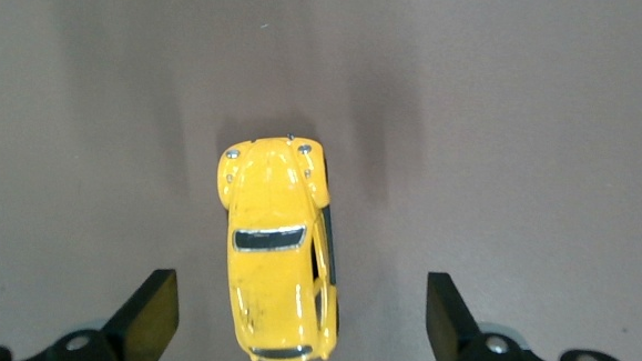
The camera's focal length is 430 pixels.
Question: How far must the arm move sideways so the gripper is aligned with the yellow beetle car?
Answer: 1.4 centimeters to the left

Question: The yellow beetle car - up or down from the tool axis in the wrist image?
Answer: Up

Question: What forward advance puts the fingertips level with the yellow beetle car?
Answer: 1.3 centimeters

